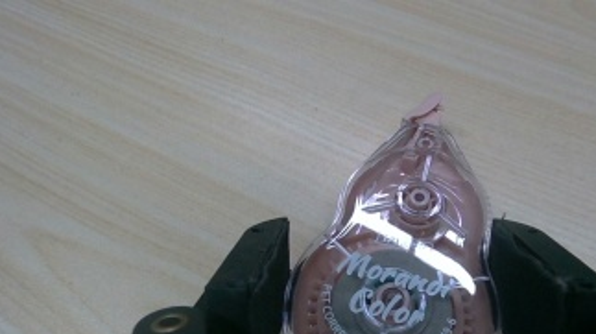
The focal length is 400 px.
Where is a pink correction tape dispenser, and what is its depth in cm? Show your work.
Pixel: (397, 298)
Edges: (332, 220), (498, 323)
Span in the image = √((498 - 332)² + (323 - 220)²) = 195 px
Physical span ≈ 4.2 cm
Distance = focal length × physical span / span in the image = 400 × 4.2 / 195 = 8.6 cm
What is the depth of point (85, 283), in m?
0.120
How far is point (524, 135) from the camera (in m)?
0.136
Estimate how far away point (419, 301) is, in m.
0.079
